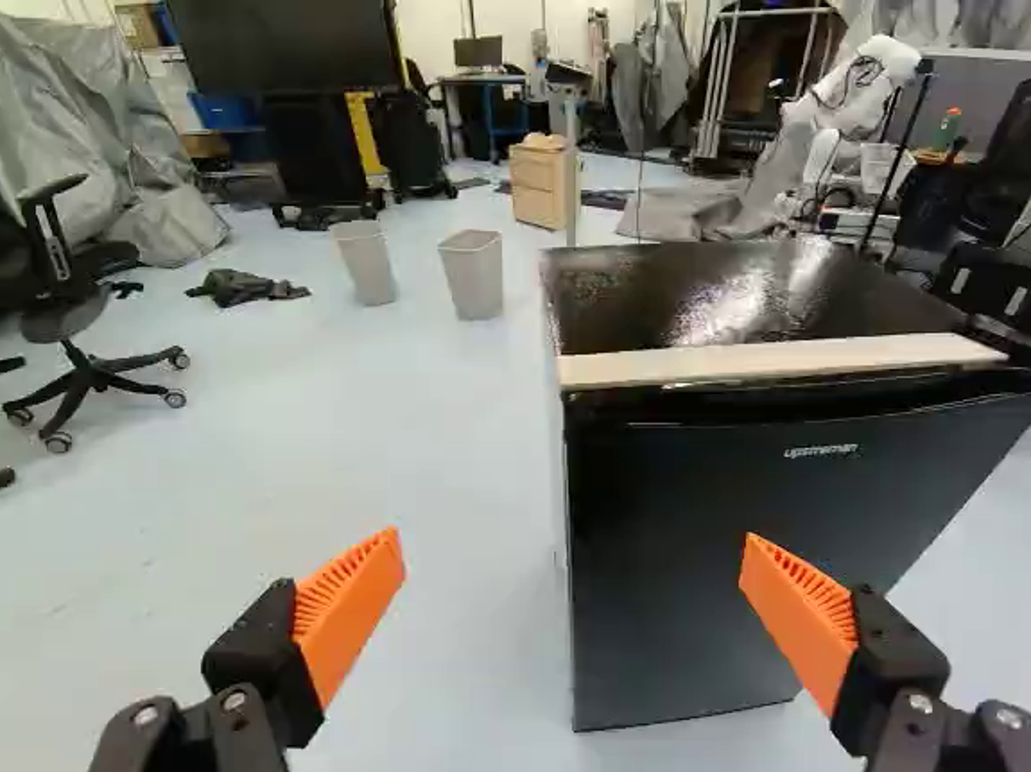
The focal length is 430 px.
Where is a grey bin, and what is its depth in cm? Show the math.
Pixel: (474, 251)
Edge pixels: (469, 230), (469, 319)
Size in the image = 319 - 230 = 89 px
Real size ≈ 43.4 cm
Depth = focal length * real size / size in the image = 430 * 43.4 / 89 = 209.7 cm
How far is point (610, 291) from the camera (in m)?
0.522
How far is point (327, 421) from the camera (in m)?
1.616
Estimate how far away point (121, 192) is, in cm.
270.0
